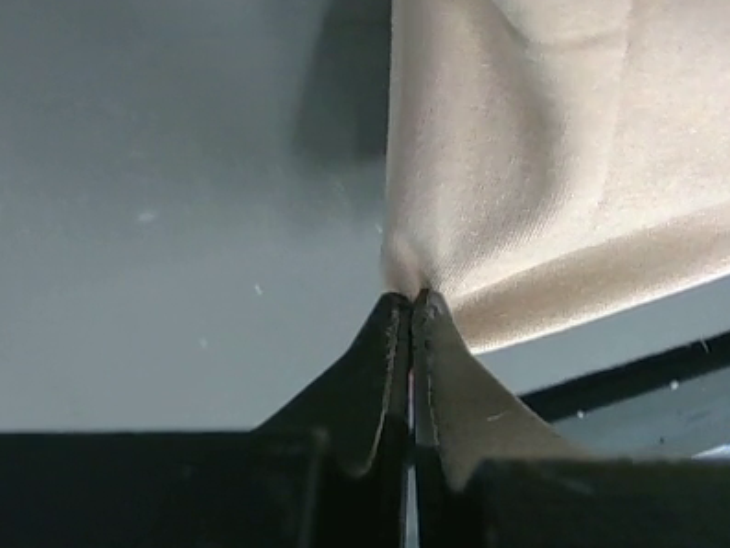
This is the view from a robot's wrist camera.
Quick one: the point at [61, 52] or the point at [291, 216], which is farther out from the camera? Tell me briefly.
Probably the point at [291, 216].
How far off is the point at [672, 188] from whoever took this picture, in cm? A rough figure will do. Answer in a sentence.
The point at [672, 188] sits about 17 centimeters away.
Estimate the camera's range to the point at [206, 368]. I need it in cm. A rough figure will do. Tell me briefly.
About 20 centimeters from the camera.
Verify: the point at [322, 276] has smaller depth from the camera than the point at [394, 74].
nope
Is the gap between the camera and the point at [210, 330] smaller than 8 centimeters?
nope
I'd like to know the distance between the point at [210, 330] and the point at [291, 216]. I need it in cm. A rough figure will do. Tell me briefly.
About 4 centimeters, straight-line.
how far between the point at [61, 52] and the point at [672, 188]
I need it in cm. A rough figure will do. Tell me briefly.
Around 14 centimeters, point to point.
